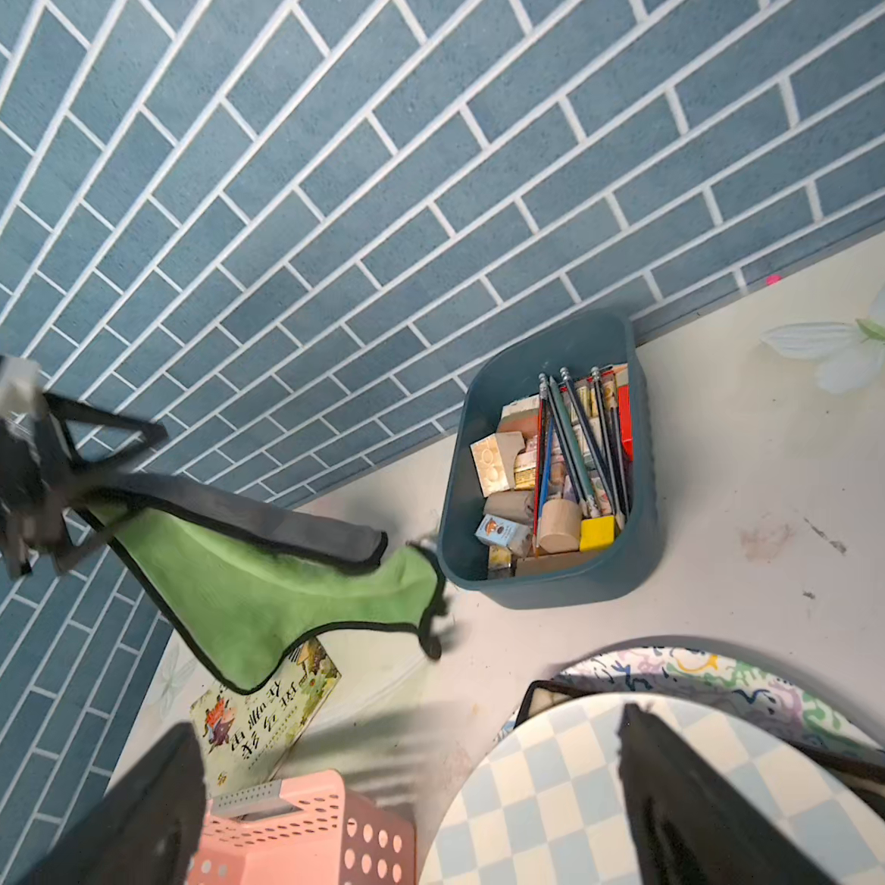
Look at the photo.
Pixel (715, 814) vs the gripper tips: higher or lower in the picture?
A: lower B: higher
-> A
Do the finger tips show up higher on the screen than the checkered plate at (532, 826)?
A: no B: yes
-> B
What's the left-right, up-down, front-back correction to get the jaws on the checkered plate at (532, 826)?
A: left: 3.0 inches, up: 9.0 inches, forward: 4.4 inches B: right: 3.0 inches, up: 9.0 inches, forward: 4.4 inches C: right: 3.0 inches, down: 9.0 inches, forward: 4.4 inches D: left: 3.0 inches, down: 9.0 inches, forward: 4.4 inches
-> C
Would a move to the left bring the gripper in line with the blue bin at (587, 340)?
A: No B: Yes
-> A
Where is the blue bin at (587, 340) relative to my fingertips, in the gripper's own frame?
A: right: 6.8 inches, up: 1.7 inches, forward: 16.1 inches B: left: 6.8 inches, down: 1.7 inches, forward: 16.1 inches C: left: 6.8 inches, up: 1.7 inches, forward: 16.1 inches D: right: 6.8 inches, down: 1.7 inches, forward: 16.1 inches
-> D
